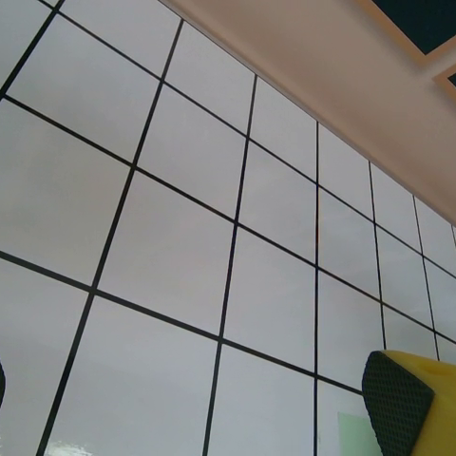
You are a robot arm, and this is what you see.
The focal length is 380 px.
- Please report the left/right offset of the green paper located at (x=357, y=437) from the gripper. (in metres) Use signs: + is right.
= 0.146
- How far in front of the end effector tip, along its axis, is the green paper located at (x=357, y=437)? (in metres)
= 0.131
